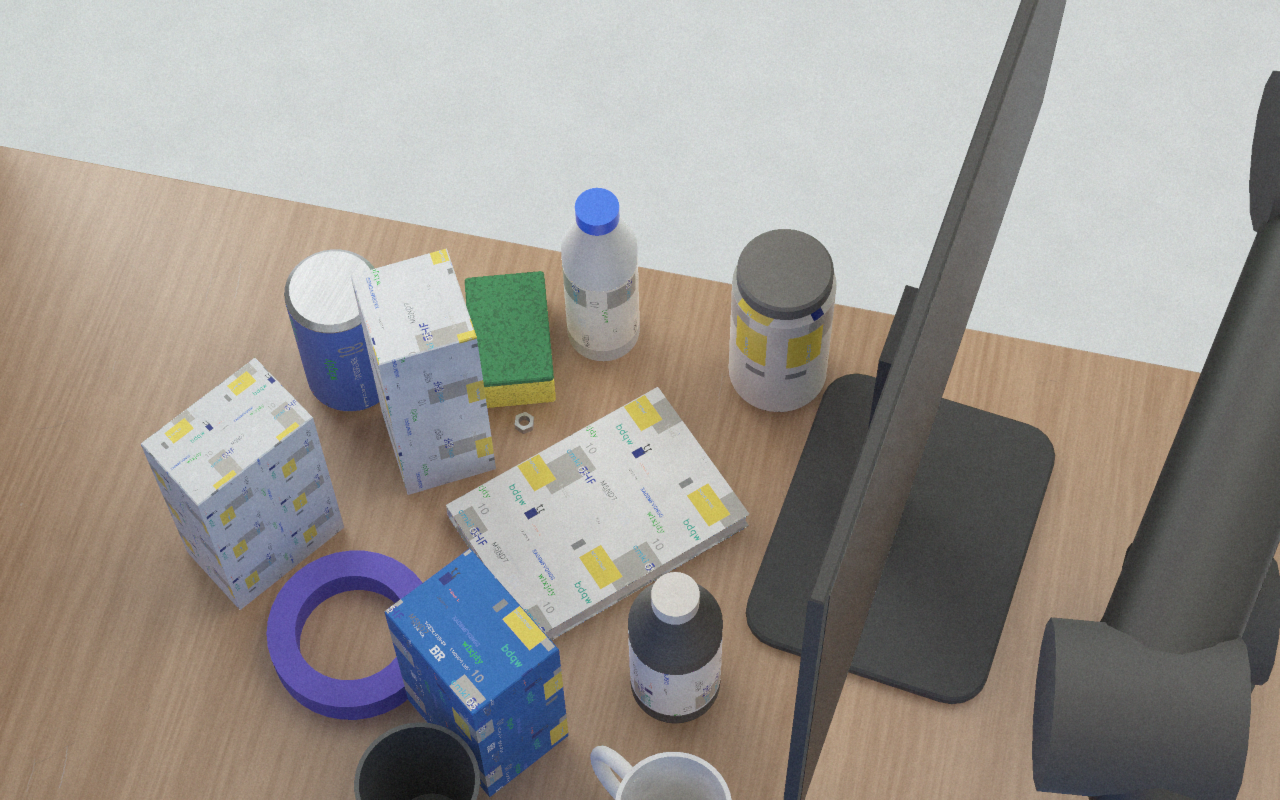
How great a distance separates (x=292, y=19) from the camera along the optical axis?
110.12 inches

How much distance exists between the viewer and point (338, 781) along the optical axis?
5.195 feet

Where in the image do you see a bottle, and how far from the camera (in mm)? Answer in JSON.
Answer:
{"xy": [600, 278], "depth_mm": 1630}

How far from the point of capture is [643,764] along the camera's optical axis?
148.2 centimetres

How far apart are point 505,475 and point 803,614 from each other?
229mm

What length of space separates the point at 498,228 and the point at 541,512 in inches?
41.05

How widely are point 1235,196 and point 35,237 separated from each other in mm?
1423

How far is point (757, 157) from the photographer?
2.697 meters

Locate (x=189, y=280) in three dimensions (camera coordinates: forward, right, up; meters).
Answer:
(1.768, -0.333, 0.088)

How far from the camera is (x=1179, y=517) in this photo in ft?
3.703

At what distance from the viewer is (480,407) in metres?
1.606

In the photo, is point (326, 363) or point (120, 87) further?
point (120, 87)

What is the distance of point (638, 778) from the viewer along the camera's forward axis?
149.6 centimetres

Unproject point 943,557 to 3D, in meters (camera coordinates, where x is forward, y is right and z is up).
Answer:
(1.644, 0.209, -0.108)

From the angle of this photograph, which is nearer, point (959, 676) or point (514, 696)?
point (514, 696)

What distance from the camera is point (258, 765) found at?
5.215 ft

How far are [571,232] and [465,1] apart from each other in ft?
4.080

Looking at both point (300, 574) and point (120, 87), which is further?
point (120, 87)

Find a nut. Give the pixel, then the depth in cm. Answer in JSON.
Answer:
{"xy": [522, 418], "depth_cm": 170.7}
